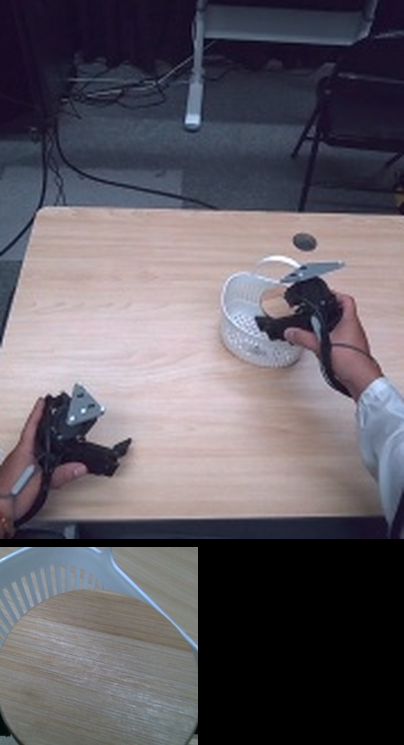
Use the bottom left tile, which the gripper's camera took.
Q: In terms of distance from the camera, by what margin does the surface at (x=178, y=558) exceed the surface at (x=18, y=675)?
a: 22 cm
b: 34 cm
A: a
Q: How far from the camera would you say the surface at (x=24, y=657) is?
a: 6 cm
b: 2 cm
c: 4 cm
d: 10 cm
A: a
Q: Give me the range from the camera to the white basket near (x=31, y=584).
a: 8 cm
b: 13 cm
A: b
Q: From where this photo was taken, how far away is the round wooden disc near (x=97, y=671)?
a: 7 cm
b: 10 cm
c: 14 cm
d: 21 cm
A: a
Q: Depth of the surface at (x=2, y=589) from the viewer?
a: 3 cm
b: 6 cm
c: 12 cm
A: c
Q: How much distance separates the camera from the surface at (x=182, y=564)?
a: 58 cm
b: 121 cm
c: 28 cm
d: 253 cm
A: c
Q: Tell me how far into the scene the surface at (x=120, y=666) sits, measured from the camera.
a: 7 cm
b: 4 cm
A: a
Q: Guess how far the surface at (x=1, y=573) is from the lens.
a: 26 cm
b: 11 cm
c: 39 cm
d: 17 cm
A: b
